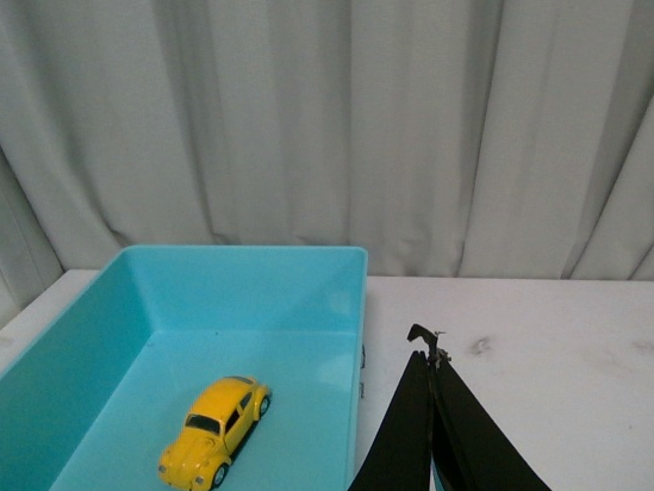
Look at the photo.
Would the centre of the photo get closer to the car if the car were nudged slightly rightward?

yes

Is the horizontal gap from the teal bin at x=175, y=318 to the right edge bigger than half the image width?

yes

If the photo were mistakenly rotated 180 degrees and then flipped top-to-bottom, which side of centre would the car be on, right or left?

right

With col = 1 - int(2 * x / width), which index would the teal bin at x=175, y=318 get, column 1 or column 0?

column 1

